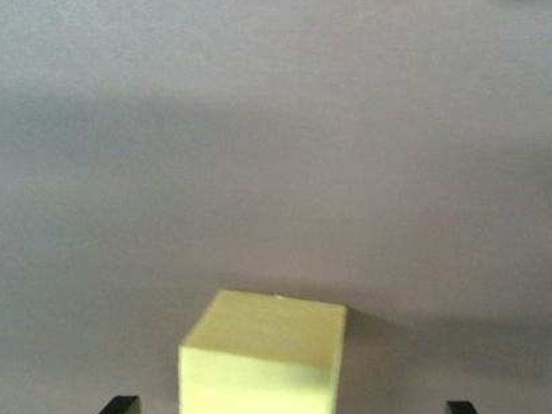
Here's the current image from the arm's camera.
I'd like to know which is nearer the camera: the spot at column 71, row 369 or the spot at column 222, row 394. spot at column 222, row 394
what is distance between the spot at column 20, row 349 and the block near column 260, row 386
Measure in cm. No need to be exact. Leave out the unit. 16
So how far is the spot at column 222, row 394 from the spot at column 398, row 297? Measure in cm. No need to be exact. Leave out the unit. 10
i need the depth for the block near column 260, row 386
Measure in cm. No need to be exact. Leave out the unit. 21
I'm trying to figure out if the spot at column 20, row 349 or the spot at column 108, row 128 is closer to the camera. Which? spot at column 108, row 128
The spot at column 45, row 180 is less than 10 cm from camera, true? No.
